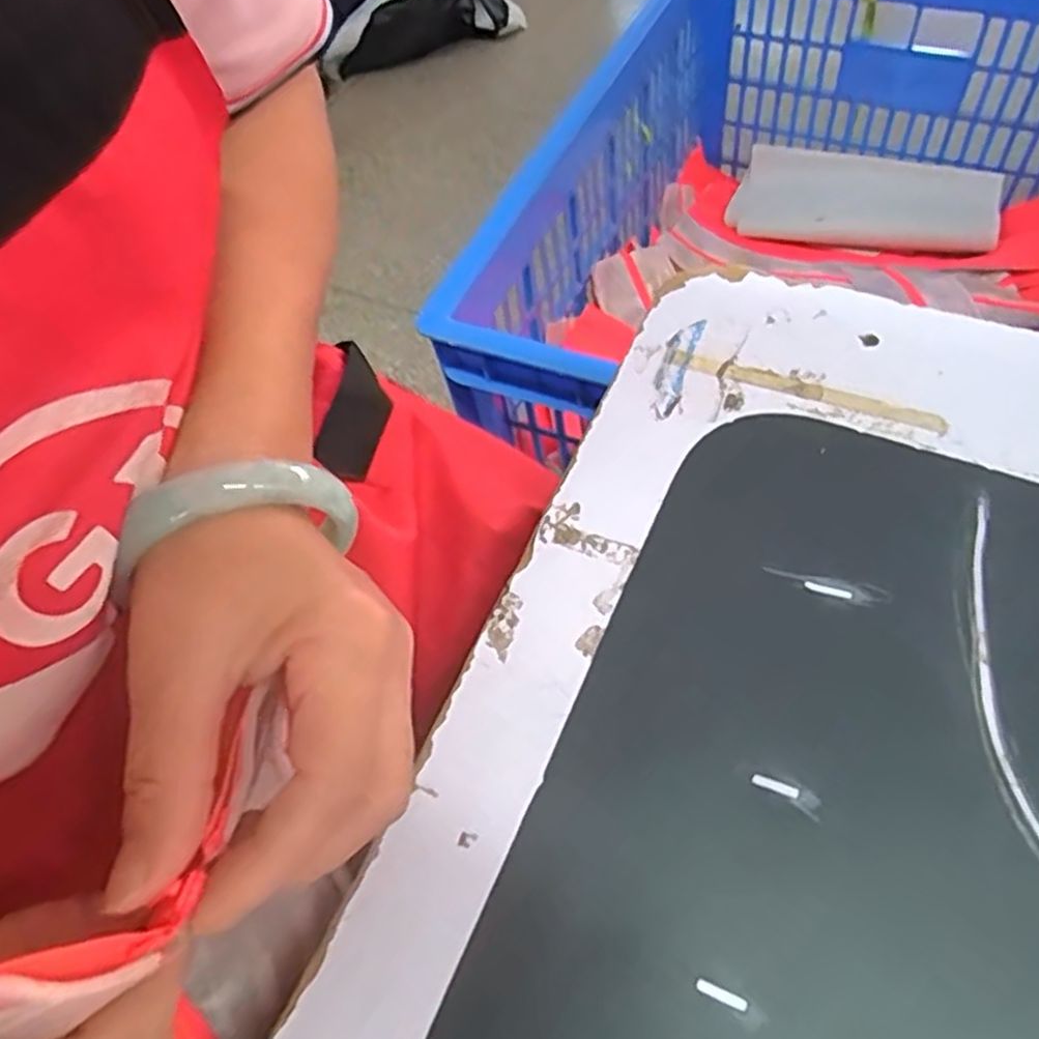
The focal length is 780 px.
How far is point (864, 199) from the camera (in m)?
1.183
